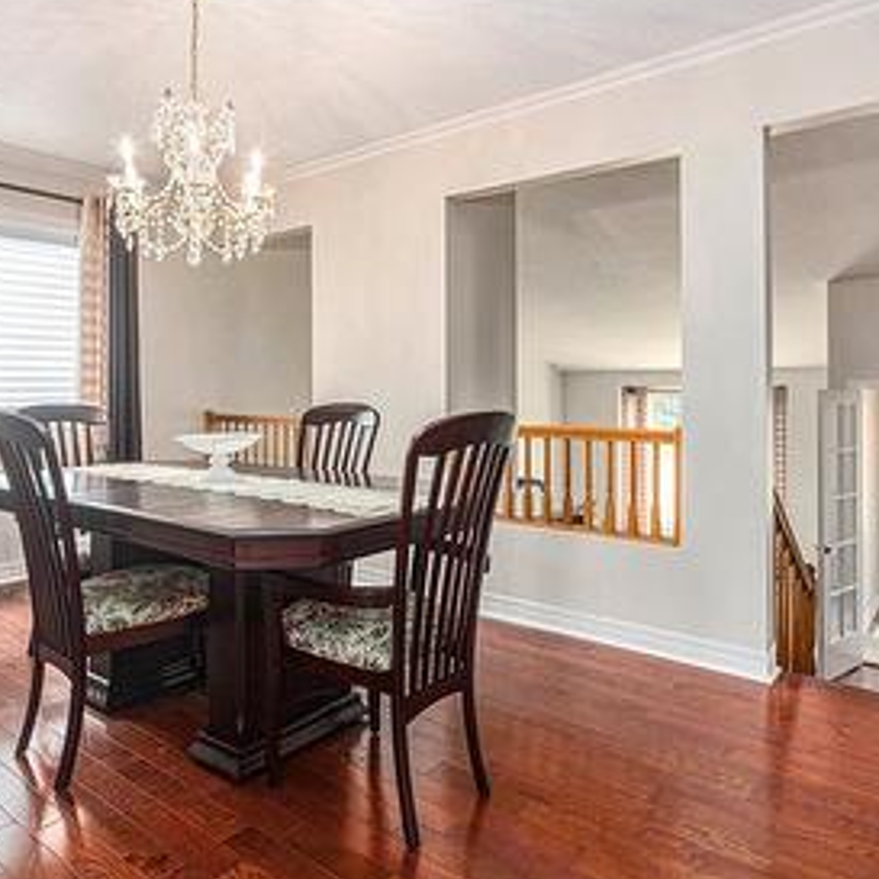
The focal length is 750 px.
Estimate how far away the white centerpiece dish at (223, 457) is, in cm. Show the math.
Edge pixels: (176, 439), (260, 439)
Physical size ~ 32.8 cm
Size in the image = 260 - 176 = 84 px
Distance from the camera = focal length * physical size / size in the image = 750 * 32.8 / 84 = 292.9 cm
